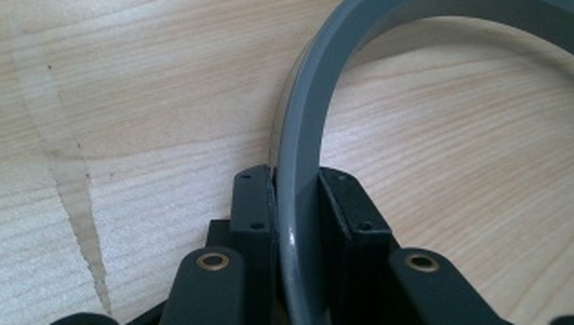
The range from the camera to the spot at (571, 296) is 153 millimetres.
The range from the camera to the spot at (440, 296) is 62 millimetres.
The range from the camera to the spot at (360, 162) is 145 millimetres.
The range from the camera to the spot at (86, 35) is 126 millimetres.
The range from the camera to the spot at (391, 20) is 145 millimetres.
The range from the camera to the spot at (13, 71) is 112 millimetres.
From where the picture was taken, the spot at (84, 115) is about 114 millimetres away.
